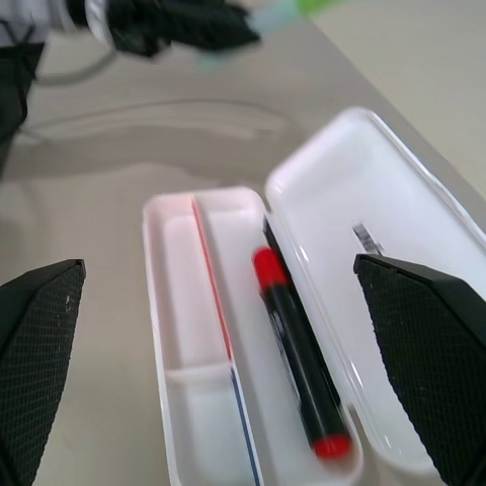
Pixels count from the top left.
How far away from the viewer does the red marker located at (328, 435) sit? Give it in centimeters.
18 cm
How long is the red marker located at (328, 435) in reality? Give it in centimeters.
12 cm
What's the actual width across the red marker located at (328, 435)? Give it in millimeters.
17 mm
